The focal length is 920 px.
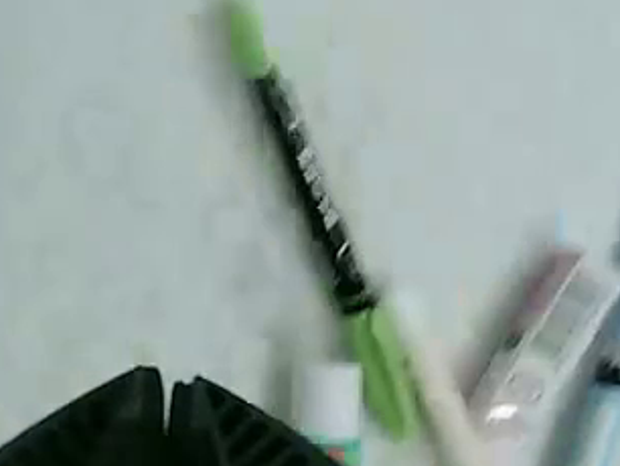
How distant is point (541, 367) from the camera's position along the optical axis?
0.29 m

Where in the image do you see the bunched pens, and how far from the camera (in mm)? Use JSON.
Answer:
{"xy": [304, 193], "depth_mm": 276}

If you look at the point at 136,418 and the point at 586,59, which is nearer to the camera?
the point at 136,418

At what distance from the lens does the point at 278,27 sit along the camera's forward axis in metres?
0.28

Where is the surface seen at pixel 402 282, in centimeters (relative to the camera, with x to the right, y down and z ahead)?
(2.8, 1.5, 28.6)

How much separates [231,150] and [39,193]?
60 millimetres

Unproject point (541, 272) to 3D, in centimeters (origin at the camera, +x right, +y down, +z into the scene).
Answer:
(6.9, 1.2, 29.1)

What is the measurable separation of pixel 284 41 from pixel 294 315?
3.26 inches

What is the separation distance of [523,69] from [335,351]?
10.2cm

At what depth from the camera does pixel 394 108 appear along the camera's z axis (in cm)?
28.5

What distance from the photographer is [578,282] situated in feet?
0.96

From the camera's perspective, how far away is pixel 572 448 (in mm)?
292

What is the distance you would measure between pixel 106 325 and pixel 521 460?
0.13m

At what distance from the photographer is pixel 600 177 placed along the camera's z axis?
0.968ft

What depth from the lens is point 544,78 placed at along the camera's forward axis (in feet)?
0.96

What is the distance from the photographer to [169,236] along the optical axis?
27.5 centimetres

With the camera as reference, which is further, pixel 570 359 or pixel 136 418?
pixel 570 359

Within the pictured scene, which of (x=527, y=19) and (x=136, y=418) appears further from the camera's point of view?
(x=527, y=19)
